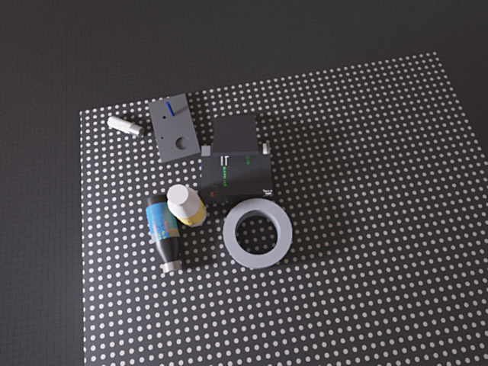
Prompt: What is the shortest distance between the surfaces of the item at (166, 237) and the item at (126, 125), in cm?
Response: 14.2

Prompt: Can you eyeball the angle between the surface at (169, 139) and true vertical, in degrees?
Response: 90

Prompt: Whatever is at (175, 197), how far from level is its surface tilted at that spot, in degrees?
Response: 0

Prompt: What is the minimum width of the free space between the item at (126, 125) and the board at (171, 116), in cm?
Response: 2.1

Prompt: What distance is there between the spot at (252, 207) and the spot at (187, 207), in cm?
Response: 11.7

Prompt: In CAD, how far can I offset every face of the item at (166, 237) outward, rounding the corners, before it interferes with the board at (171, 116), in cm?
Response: 7.0

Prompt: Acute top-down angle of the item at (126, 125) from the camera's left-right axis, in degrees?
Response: 23

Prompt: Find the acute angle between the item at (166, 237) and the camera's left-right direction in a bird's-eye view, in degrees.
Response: 73

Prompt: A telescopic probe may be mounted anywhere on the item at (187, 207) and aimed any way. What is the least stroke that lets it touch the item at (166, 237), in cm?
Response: 0.7

